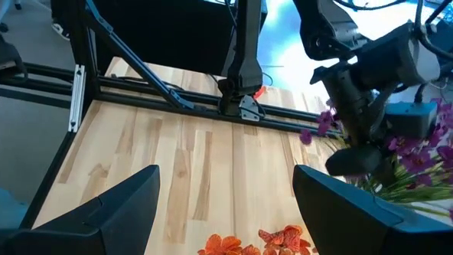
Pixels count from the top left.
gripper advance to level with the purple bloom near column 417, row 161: 20.1 centimetres
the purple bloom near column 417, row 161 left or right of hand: right
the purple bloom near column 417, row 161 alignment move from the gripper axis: right by 26.8 centimetres / down by 9.4 centimetres
